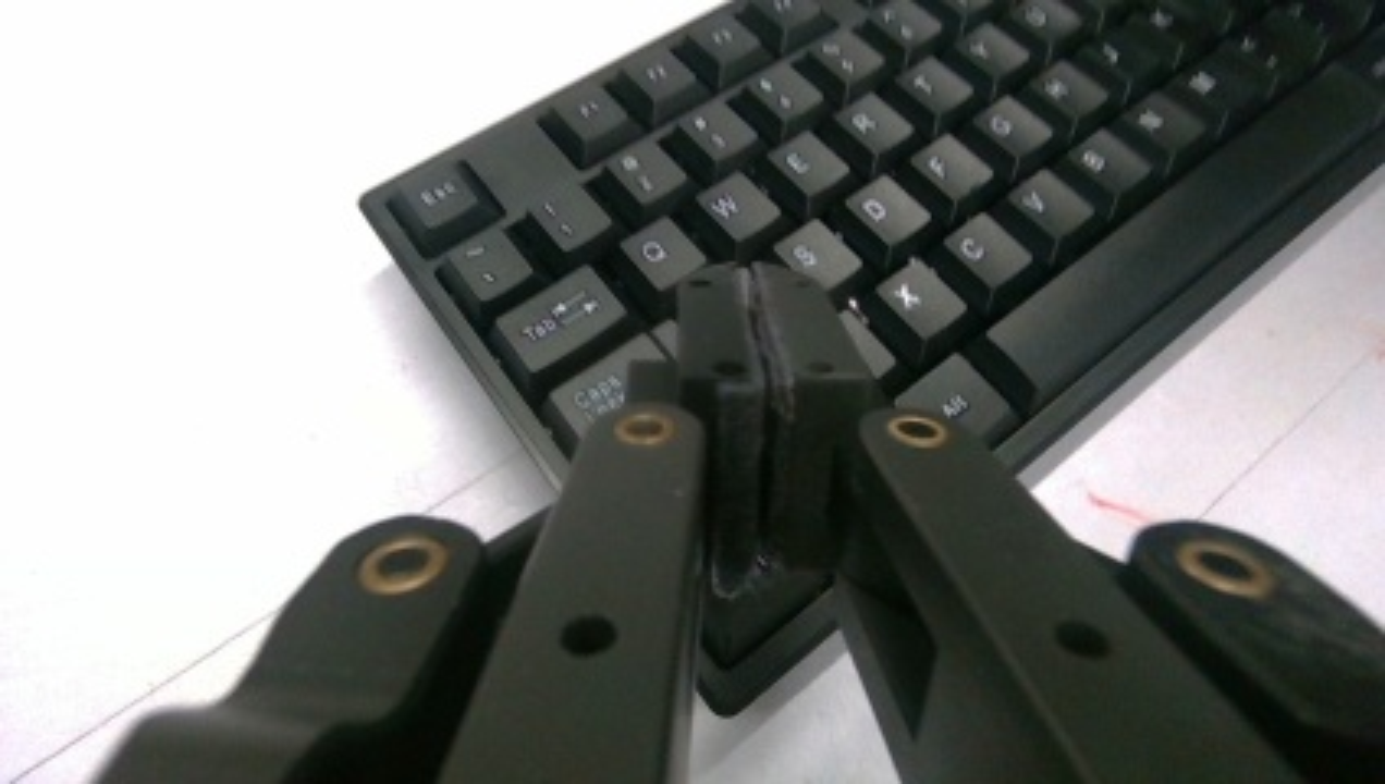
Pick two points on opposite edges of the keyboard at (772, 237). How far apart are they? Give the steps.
Actual size ≈ 19.3 cm
Endpoints: (391, 249), (1308, 222)
Size in the image = √((1308 - 391)² + (249 - 222)²) = 917 px
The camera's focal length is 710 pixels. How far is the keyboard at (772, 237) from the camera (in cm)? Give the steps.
Distance = focal length · actual size / size in the image = 710 · 19.3 / 917 = 14.9 cm
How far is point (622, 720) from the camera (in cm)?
4.6
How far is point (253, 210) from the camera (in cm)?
17.1
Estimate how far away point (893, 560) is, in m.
0.068
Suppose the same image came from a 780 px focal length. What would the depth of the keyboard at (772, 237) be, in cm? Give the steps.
Distance = focal length · actual size / size in the image = 780 · 19.3 / 917 = 16.4 cm
